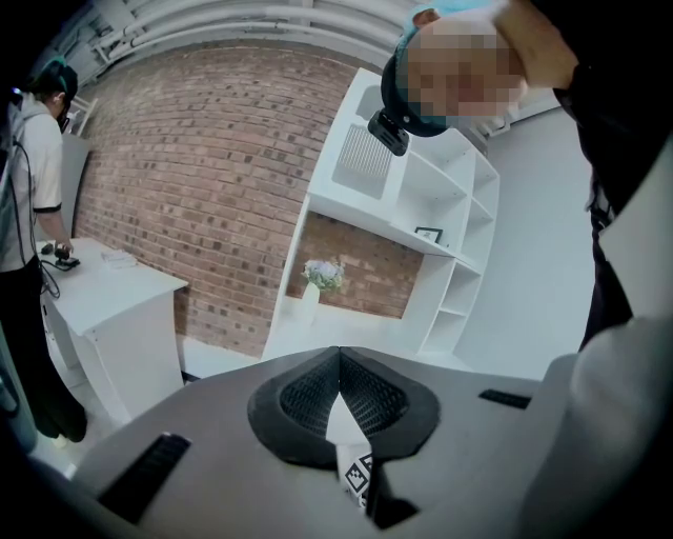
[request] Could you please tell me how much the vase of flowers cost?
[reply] I'm afraid the photo can't show what the vase of flowers cost.
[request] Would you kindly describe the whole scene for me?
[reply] This is a wide, curved view of an indoor room with a brick wall, a white shelving unit and a vase of flowers. One person stands at a white desk on the left, and another with a blurred-out face and a head-mounted device leans in from the top right. Dark gripper jaws with a textured inner surface are at the bottom.
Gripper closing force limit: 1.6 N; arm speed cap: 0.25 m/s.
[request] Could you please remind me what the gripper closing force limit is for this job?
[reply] It is 1.6 N.
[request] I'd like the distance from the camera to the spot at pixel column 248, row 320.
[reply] 78.1cm
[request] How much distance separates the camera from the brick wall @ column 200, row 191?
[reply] 61.3cm
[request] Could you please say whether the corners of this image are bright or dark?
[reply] They are mostly dark.
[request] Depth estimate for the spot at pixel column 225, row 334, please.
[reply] 76.2cm
